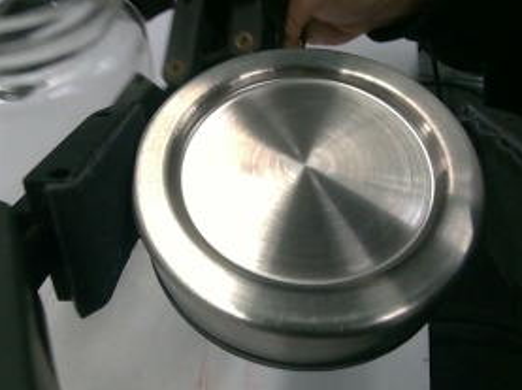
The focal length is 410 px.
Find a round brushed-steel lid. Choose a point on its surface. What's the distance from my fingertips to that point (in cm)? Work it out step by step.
Where the fingertips would meet: at (293, 148), depth ≈ 10.8 cm
Round brushed-steel lid: at (306, 195), depth ≈ 8.4 cm
Ahead = object depth - fingertip depth = 8.4 - 10.8 = -2.4 cm
Right of the fingertips ≈ 0.2 cm
Down from the fingertips ≈ 1.1 cm
Straight-line distance = sqrt(ahead^2 + right^2 + down^2) = sqrt((-2.4)^2 + 0.2^2 + 1.1^2) = 2.6 cm
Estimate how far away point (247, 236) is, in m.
0.079
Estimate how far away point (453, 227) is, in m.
0.079
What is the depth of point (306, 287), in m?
0.073
